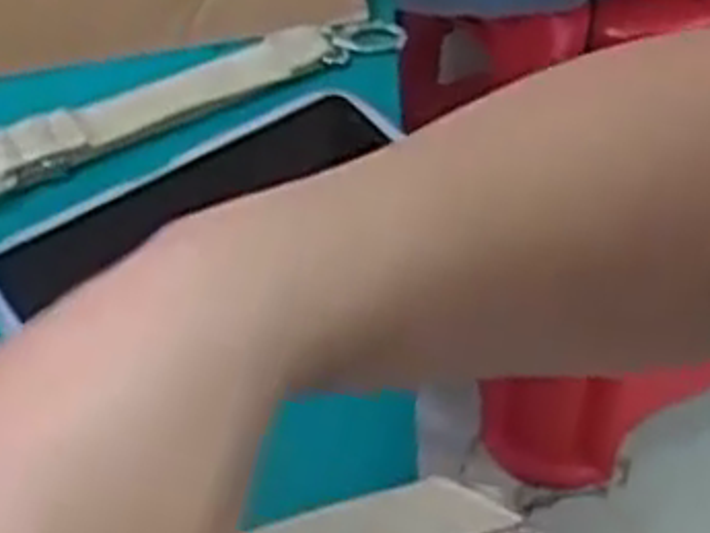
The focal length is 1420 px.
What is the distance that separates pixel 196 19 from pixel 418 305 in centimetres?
38.4

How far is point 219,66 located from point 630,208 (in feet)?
1.060

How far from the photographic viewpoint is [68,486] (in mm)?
252

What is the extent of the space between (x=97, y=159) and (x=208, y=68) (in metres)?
0.067

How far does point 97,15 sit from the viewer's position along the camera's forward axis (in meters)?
0.647

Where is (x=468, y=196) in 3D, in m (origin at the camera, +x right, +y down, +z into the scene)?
(0.024, -0.015, 0.296)

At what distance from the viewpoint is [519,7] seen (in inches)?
40.18

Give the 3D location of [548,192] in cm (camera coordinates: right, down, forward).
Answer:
(4.1, -1.6, 30.0)

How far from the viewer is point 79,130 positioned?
0.579 m

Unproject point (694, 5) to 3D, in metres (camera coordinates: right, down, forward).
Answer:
(0.248, -0.191, 1.024)

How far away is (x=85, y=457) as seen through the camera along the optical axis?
25.6 centimetres

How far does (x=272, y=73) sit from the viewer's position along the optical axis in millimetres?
607

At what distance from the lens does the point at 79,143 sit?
576mm

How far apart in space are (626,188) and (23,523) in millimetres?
147

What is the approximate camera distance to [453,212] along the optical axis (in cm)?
29.5

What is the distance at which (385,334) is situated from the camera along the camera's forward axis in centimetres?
29.9

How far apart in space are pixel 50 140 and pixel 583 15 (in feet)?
1.790
